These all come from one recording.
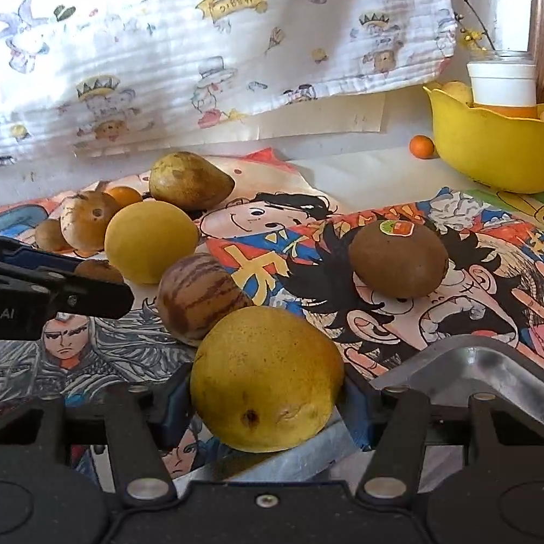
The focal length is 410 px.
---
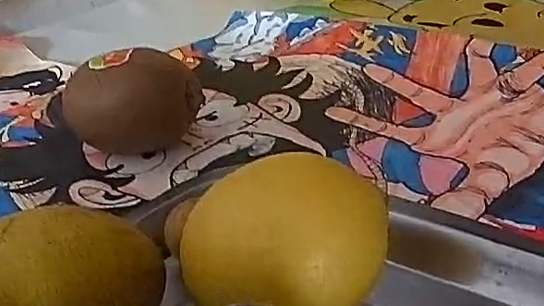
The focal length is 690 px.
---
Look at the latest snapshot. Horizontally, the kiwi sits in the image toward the left.
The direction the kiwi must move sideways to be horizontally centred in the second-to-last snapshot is left.
